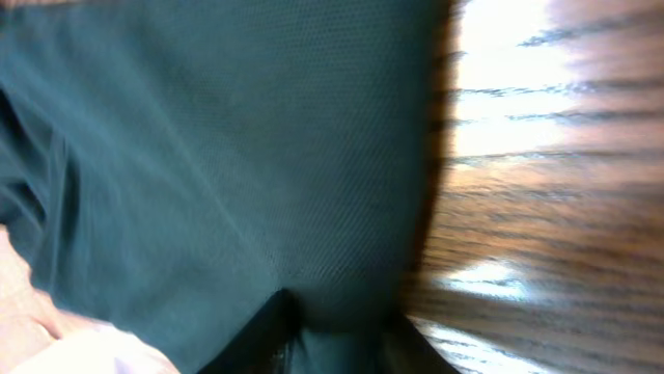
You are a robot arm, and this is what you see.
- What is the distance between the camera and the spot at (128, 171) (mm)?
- 129 mm
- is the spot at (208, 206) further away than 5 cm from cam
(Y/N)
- Y
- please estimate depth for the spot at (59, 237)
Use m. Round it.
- 0.17 m
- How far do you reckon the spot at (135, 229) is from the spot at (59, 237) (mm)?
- 61 mm
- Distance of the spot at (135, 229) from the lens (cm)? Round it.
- 14 cm
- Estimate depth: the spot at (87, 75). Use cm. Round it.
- 12 cm
